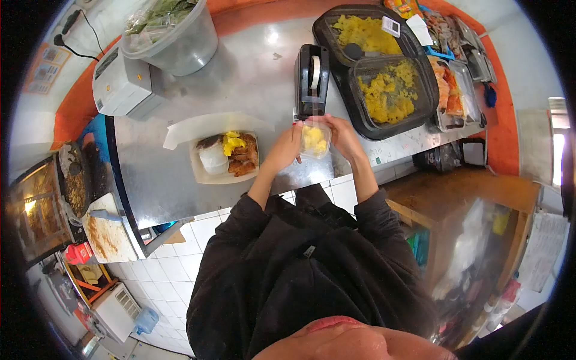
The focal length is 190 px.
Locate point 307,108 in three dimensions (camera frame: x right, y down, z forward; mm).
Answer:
(34, -160, 420)

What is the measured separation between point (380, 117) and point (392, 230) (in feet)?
1.04

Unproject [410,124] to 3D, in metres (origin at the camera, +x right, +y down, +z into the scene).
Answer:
(0.365, -0.158, 0.473)

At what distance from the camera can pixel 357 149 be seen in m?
0.37

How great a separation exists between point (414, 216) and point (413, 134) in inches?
20.26

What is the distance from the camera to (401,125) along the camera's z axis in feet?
1.54

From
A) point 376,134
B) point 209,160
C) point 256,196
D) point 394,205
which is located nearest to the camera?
point 256,196

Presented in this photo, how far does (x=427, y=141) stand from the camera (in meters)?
0.53

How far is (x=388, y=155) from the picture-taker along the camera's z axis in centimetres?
52.9

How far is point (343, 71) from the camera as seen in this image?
1.525 feet

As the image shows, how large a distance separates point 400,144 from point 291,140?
0.39 meters

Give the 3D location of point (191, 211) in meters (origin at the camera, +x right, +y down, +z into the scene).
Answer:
(-0.313, 0.111, 0.506)

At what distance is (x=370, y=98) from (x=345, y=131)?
0.21 meters

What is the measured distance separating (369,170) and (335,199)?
1.08 meters

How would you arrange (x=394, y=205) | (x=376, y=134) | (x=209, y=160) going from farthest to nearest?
(x=394, y=205) > (x=376, y=134) > (x=209, y=160)

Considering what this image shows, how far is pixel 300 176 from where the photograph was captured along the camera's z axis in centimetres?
51.8

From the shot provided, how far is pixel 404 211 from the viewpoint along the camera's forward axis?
88.1cm

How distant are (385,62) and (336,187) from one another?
1048mm

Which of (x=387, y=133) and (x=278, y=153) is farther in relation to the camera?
(x=387, y=133)

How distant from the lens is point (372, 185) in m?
0.38

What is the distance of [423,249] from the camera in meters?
1.06

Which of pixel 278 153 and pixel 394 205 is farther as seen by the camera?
pixel 394 205
